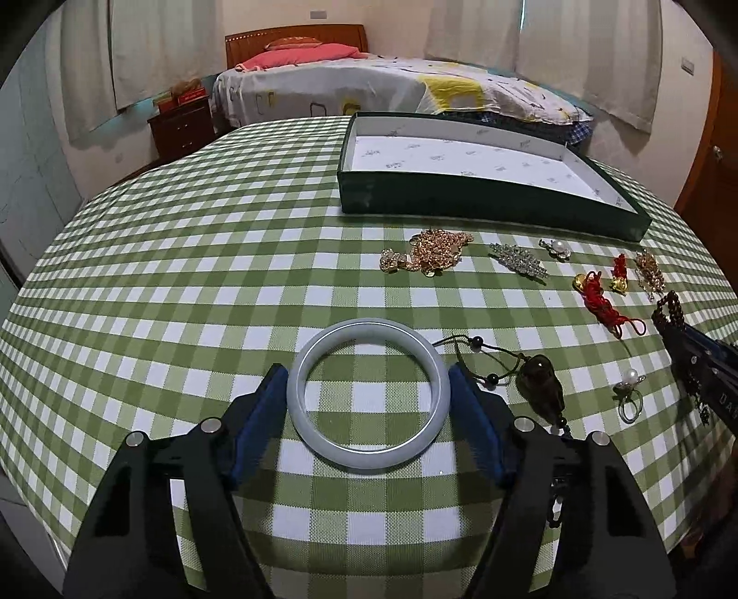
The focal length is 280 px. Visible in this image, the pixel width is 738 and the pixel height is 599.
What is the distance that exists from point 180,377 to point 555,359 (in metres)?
0.20

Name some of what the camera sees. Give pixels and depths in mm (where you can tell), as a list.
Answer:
- gold chain (438, 251)
- cord (539, 382)
- pale jade bangle (369, 328)
- nightstand (182, 126): 1384 mm
- bed (369, 87): 556 mm
- crystal brooch (518, 260): 177 mm

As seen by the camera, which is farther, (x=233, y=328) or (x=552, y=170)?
(x=552, y=170)

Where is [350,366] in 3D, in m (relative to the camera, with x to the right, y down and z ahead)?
(-0.009, 0.032, 0.129)

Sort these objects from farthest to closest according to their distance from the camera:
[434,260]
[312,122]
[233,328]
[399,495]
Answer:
[312,122], [434,260], [233,328], [399,495]

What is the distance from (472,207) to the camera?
201mm

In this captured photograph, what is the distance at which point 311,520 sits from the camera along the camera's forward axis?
82 millimetres

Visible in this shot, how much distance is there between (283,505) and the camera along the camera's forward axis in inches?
3.38

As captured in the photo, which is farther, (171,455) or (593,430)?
(593,430)

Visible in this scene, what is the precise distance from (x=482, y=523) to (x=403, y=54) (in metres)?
2.79

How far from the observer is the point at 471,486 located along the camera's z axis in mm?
91

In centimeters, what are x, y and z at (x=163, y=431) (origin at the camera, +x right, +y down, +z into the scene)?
(-10.0, 6.5, 10.0)

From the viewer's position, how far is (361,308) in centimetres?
15.1

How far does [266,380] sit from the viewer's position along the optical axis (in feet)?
0.34

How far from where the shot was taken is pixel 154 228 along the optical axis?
0.692 feet

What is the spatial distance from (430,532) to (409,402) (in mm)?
59

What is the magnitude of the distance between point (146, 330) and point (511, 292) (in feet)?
0.75

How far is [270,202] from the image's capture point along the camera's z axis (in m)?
0.23
